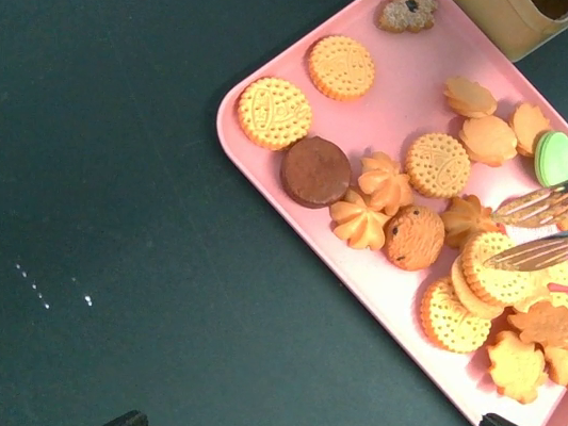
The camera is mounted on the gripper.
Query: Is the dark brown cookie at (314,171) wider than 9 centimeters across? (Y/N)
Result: N.
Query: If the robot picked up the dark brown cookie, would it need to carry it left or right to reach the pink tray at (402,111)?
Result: Right.
